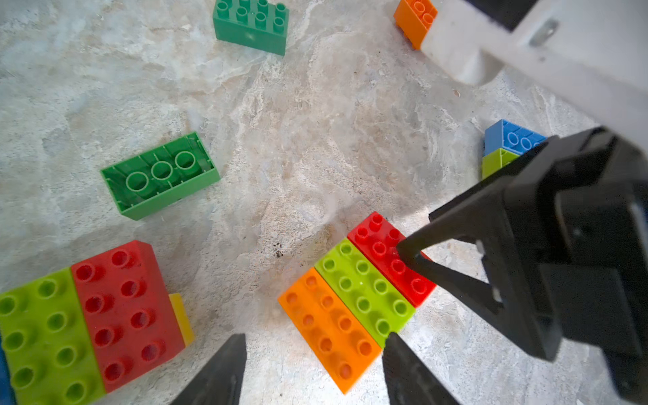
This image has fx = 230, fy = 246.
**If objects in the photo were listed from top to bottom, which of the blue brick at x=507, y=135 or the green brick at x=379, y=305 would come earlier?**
the blue brick

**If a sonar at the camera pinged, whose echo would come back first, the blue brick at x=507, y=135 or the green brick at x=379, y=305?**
the green brick

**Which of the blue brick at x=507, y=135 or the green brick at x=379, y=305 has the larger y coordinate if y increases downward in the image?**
the green brick

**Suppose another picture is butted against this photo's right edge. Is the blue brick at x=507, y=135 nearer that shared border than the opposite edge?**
yes

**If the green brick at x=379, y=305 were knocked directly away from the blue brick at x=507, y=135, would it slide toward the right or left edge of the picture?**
left

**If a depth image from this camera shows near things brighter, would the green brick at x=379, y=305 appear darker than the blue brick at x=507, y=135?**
no

